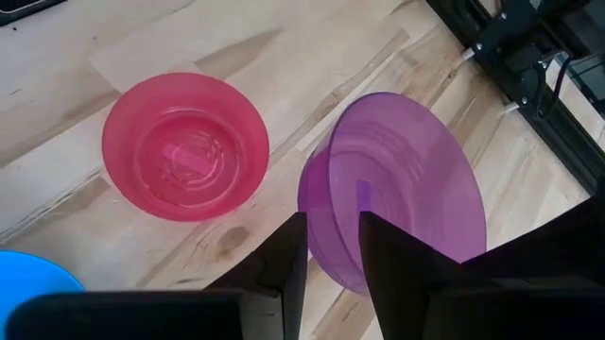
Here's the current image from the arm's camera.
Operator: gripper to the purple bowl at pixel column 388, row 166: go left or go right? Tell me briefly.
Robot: Should be right.
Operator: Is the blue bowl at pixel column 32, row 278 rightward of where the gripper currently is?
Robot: No
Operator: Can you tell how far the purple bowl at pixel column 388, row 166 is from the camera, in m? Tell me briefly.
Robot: Estimated at 0.204 meters.
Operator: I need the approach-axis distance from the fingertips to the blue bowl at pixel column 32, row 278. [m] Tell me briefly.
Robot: Looks like 0.054 meters.
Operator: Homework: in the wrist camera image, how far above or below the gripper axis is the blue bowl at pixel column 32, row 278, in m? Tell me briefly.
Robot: 0.069 meters down.
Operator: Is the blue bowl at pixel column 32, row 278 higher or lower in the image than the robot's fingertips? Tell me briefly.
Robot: The blue bowl at pixel column 32, row 278 is lower in the image.
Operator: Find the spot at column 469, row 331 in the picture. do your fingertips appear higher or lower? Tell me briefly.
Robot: The fingertips are higher in the picture.
